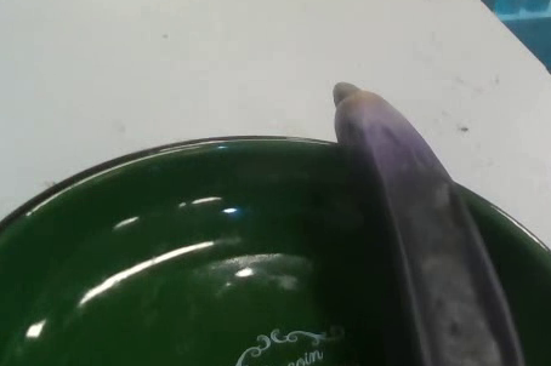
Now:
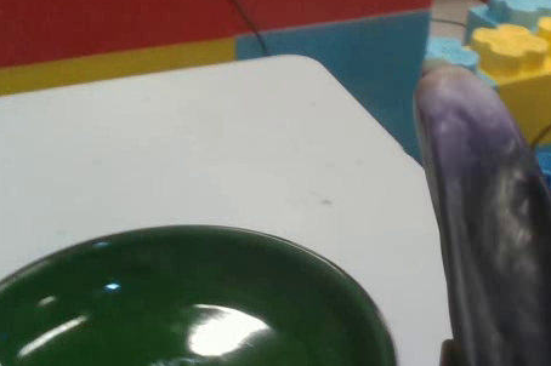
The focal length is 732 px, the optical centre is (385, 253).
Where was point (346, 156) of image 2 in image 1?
[481, 72]
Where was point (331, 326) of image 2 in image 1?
[512, 309]
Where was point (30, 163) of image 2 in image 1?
[74, 27]
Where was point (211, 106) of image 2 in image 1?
out of view
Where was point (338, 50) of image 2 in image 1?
out of view
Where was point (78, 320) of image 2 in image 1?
[155, 260]
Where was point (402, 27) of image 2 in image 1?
out of view
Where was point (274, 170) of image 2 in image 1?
[393, 78]
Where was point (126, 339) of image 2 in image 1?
[223, 295]
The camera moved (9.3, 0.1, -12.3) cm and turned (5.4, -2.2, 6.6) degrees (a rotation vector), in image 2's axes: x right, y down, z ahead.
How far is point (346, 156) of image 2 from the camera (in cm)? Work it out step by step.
In image 1: (481, 72)
Lens distortion: small
Corrected for the turn = (481, 72) rotated by (-5.4, 2.2, -6.6) degrees = (490, 132)
Shift in x = 490 - 346 = 144 px
Pixels from centre = 490 - 385 = 105 px
Depth = (focal length * move right - pixels from centre * move ahead) / shift = (732 * 9.3 - 105 * (-12.3)) / 144 = (6807.6 - (-1291.5)) / 144 = 8099.1 / 144 = 56.2 cm
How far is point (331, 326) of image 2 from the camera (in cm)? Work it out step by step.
In image 1: (512, 309)
Lens distortion: small
Corrected for the turn = (512, 309) rotated by (-5.4, 2.2, -6.6) degrees = (552, 363)
Shift in x = 552 - 331 = 221 px
Pixels from centre = 552 - 385 = 167 px
Depth = (focal length * move right - pixels from centre * move ahead) / shift = (732 * 9.3 - 167 * (-12.3)) / 221 = (6807.6 - (-2054.1)) / 221 = 8861.7 / 221 = 40.1 cm
